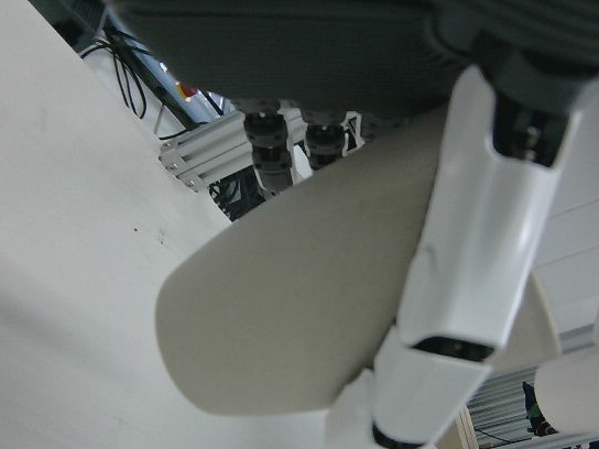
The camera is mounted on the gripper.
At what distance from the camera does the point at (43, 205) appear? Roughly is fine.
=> Around 44cm.
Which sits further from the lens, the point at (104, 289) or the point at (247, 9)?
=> The point at (104, 289).
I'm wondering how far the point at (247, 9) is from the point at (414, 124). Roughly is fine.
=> Around 4cm.
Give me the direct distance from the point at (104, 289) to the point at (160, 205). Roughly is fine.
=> Around 15cm.
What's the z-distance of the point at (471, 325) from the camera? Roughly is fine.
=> Around 8cm.
